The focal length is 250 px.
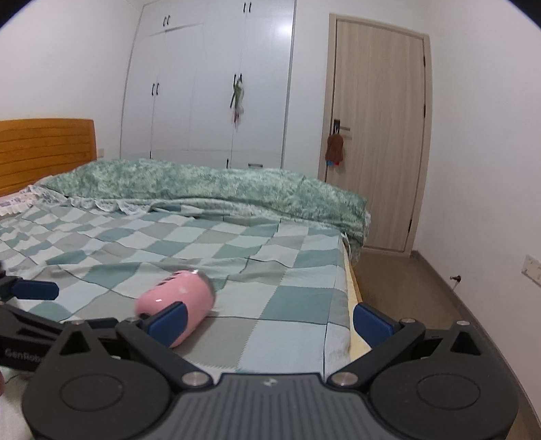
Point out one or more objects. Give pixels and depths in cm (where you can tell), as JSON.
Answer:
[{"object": "wooden headboard", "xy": [45, 151]}, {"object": "cup", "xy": [177, 297]}, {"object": "green patterned duvet", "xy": [209, 189], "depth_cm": 92.5}]

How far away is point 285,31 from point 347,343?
226.7 cm

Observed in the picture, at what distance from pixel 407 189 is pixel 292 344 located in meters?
1.947

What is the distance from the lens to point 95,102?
5.723ft

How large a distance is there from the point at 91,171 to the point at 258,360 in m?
1.372

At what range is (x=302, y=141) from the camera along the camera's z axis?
1926mm

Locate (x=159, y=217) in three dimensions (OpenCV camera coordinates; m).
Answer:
(-0.383, -0.015, 0.821)

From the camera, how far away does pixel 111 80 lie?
1850mm

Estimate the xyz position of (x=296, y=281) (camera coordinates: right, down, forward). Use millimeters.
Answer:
(46, 110, 445)

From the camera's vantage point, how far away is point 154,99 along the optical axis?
205.2 cm

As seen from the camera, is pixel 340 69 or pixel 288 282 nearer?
pixel 288 282

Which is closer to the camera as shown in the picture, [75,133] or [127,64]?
[75,133]

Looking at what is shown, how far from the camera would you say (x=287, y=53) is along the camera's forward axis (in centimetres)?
176.9

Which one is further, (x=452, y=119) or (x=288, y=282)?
(x=452, y=119)

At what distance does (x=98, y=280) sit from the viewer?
1.344ft

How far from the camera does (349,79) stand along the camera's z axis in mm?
1736

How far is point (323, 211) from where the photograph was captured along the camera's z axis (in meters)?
0.879

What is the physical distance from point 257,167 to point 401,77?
144.4 cm
